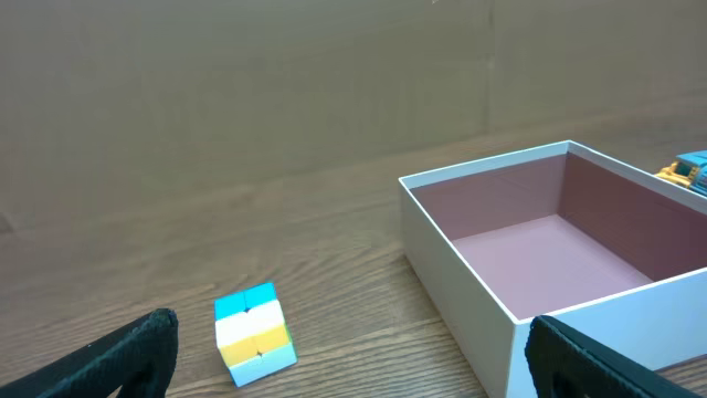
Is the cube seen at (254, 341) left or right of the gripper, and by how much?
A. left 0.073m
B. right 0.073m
A.
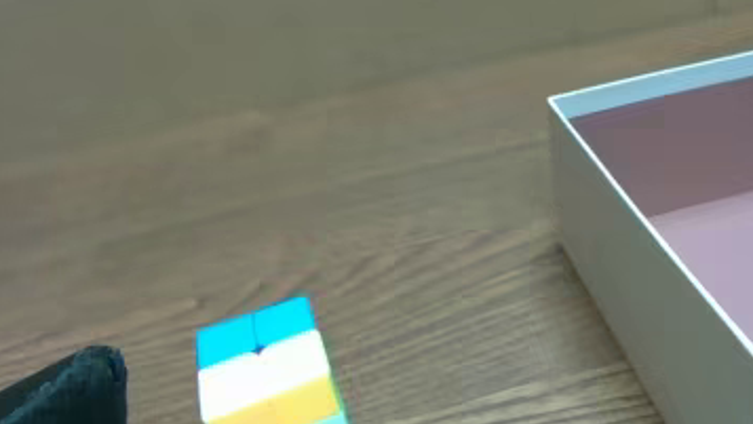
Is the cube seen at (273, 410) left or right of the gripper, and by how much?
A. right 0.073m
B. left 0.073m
B.
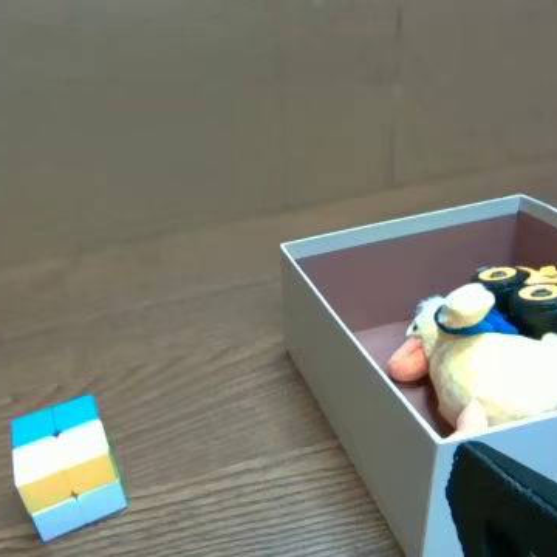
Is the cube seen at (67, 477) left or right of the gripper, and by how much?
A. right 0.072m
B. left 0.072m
B.
